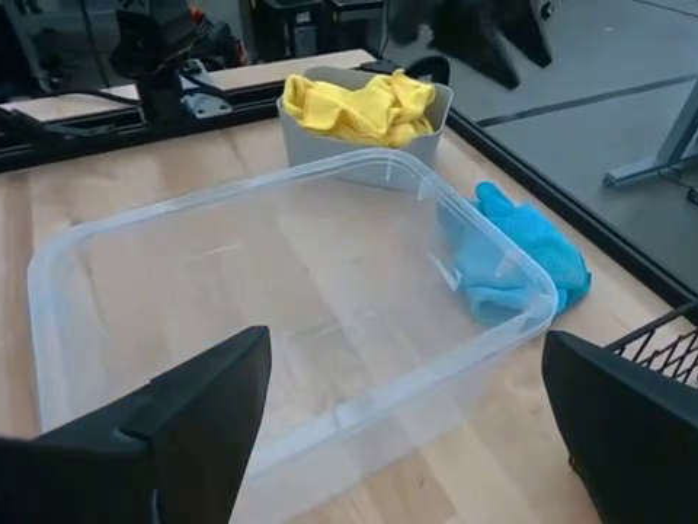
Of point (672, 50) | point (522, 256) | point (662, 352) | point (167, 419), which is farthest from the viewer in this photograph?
point (672, 50)

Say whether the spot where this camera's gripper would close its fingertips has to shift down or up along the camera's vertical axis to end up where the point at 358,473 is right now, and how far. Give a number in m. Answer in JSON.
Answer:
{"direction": "down", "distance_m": 0.128}

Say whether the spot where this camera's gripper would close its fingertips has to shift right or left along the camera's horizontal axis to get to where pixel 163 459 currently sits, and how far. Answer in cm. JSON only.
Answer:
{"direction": "left", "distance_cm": 3.8}

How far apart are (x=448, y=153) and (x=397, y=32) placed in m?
0.292

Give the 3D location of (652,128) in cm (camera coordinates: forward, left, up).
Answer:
(248.3, -164.4, 72.2)

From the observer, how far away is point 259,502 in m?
0.287

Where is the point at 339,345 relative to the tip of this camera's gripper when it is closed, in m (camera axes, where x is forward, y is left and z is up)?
(0.298, 0.023, -0.053)

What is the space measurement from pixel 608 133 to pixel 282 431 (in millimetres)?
2645

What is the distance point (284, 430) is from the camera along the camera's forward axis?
1.155 feet

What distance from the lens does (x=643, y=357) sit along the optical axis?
408 mm

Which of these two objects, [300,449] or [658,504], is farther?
[300,449]

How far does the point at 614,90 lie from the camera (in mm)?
2798

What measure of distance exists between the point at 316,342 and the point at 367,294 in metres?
0.072

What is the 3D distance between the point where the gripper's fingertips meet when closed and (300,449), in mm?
105

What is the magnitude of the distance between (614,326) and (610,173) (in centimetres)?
193.0

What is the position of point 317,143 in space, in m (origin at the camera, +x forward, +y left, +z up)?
(0.545, 0.035, 0.136)

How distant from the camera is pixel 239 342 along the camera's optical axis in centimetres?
9.5

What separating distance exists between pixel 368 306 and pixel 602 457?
357 mm

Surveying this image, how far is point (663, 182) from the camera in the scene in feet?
6.907

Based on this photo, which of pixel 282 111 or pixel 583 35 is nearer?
pixel 282 111

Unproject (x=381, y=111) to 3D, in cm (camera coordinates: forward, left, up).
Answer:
(53.3, -3.7, 17.0)

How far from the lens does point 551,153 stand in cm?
225.5

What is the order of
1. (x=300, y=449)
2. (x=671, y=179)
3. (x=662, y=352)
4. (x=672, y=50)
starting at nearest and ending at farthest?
(x=300, y=449)
(x=662, y=352)
(x=671, y=179)
(x=672, y=50)

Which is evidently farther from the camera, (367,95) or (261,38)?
(261,38)

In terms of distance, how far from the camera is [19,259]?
1.541ft

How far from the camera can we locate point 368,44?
2.267m

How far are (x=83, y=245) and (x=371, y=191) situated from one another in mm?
198
